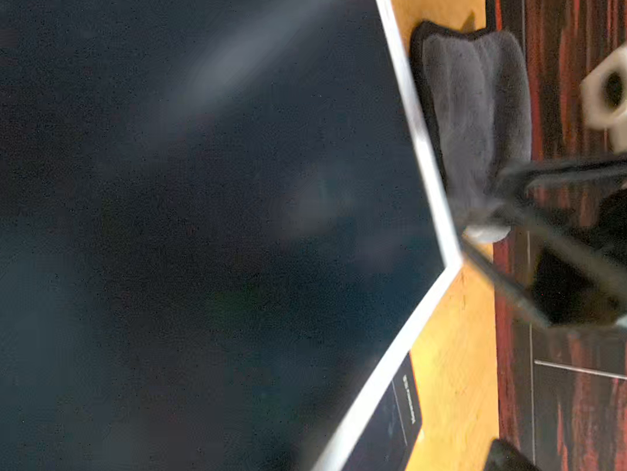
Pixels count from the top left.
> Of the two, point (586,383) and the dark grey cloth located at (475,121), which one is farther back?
Of point (586,383) and the dark grey cloth located at (475,121), the more remote from the camera is point (586,383).
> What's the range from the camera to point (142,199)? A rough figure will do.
From the lens, point (142,199) is about 4 inches away.
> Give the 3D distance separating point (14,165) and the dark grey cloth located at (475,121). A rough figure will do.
The distance of point (14,165) from the dark grey cloth located at (475,121) is about 13 inches.
